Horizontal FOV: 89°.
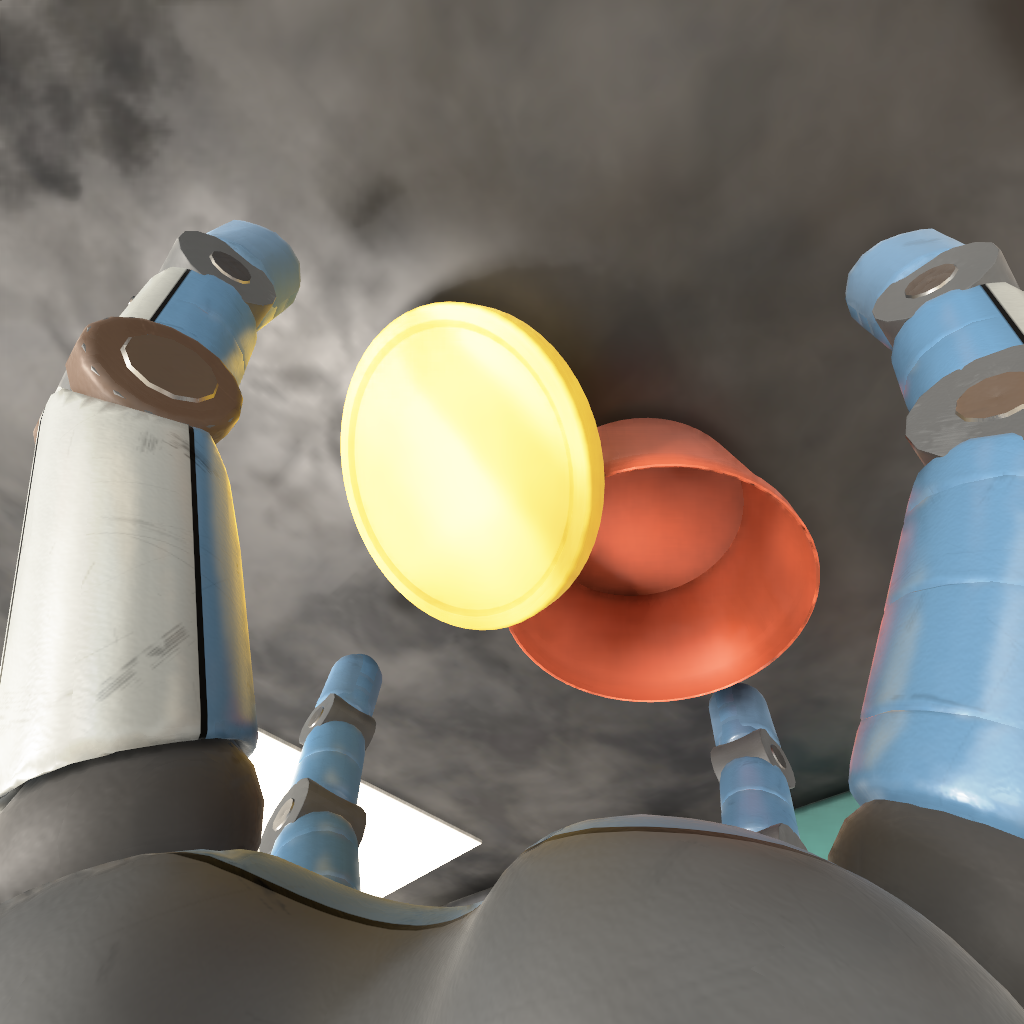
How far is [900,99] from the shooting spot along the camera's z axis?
0.440 feet

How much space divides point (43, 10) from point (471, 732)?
322mm

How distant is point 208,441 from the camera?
75 millimetres

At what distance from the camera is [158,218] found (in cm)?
16.5

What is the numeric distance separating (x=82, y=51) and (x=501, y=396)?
0.499 feet

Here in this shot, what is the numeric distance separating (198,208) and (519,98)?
0.345ft

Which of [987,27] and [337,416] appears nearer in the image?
[987,27]

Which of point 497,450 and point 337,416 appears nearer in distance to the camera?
point 497,450

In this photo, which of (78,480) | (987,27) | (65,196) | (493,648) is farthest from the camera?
(493,648)

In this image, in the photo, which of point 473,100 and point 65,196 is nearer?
point 473,100

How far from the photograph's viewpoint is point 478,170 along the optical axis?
0.15m

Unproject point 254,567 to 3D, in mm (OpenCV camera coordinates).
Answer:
(-121, 26, 242)

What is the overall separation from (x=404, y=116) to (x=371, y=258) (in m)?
0.04

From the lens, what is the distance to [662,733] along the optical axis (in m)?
0.28

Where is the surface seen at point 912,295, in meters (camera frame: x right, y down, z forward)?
(0.075, -0.041, 0.097)

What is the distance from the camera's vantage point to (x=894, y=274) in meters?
0.10

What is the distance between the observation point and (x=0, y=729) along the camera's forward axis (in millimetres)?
48

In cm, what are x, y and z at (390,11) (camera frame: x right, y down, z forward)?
(-3.2, -13.1, 13.4)

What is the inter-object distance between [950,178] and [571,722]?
265 mm

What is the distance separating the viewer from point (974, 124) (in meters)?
0.14

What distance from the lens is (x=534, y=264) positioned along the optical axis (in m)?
0.16

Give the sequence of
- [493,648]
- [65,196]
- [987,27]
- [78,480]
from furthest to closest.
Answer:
[493,648] > [65,196] > [987,27] > [78,480]

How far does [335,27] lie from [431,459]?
0.387 feet
